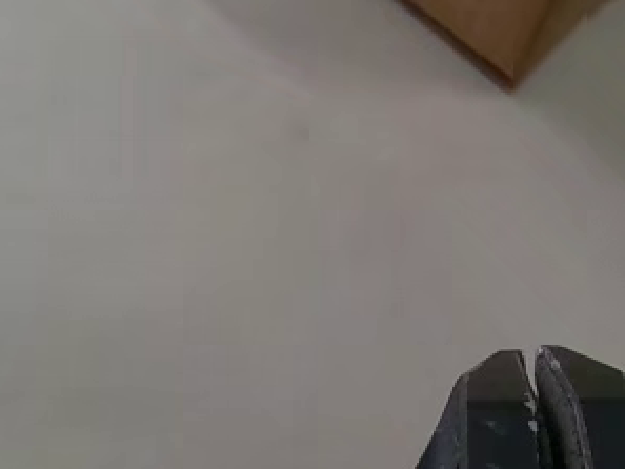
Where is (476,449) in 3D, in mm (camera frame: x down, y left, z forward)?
(19, -14, 70)

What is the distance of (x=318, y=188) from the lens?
0.15 m

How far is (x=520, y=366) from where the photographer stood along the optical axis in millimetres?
87

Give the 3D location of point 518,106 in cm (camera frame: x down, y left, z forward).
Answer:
(-2.6, -4.2, 16.8)

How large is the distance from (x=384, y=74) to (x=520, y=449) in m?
0.11

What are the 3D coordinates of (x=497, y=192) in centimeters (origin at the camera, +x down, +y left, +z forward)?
(-0.8, -3.5, 15.5)

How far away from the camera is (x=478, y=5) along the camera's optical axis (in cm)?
16.4

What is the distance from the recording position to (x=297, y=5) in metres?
0.17

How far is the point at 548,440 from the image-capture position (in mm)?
73

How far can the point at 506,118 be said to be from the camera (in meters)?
0.17

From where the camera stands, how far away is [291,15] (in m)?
0.17

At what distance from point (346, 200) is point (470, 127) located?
0.03m

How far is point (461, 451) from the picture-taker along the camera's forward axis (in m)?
0.07

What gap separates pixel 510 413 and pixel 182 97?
0.317 ft

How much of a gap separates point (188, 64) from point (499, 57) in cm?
6.0

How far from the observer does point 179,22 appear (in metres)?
0.16
